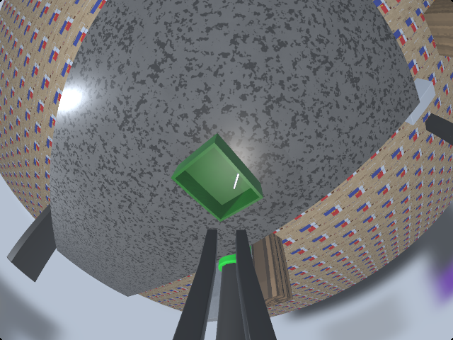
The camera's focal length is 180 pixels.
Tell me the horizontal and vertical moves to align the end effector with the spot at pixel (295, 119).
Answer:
Right: 3.9 in, up: 1.6 in.
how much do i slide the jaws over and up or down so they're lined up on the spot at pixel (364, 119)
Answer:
Right: 9.1 in, up: 2.3 in.
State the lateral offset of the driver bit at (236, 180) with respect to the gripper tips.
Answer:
Right: 0.5 in.
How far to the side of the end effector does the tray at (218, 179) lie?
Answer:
Left: 0.6 in.
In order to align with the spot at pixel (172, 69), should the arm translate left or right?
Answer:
Left.
